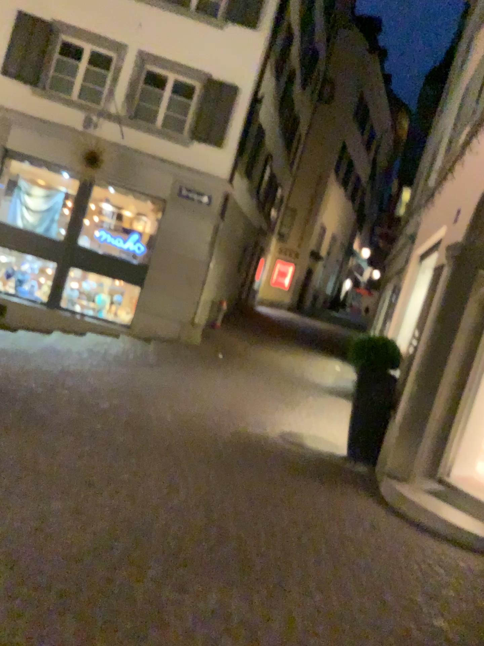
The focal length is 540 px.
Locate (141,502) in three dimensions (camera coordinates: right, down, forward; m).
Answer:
(-0.63, 1.17, 3.39)

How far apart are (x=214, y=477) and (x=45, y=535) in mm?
1781

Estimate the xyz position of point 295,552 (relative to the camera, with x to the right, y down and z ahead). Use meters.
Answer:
(0.32, 1.39, 3.19)

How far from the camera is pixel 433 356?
16.3 ft

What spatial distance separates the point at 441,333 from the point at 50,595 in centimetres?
389

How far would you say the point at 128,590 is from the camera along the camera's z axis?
92.2 inches

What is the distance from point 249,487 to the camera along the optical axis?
4.22 meters

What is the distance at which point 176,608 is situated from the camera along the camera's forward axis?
2303 millimetres

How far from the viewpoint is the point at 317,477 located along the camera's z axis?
4957 millimetres

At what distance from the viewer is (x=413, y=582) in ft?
10.4

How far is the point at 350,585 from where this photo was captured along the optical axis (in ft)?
9.55

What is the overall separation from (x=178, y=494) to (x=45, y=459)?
0.96 m

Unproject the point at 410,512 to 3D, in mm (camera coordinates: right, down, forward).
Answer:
(1411, 1630, 4504)

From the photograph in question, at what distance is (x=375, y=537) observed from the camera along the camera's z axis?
3.80 metres

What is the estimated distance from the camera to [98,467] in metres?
3.85
